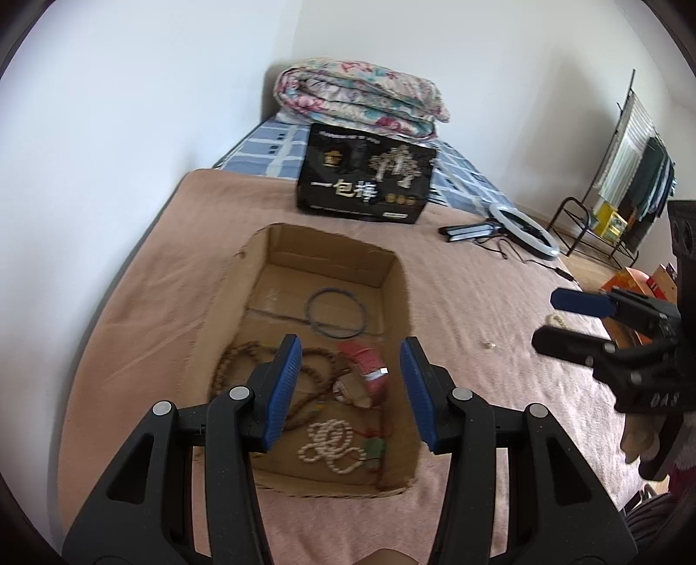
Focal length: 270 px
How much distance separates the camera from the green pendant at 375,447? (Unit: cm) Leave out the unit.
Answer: 20
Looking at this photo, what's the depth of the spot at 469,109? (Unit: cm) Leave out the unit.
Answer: 134
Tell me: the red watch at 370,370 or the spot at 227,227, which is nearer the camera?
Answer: red watch at 370,370
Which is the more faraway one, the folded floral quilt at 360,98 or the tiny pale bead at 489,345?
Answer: folded floral quilt
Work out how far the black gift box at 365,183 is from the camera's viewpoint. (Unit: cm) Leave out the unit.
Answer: 44
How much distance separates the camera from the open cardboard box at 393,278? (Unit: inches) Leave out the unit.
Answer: 12
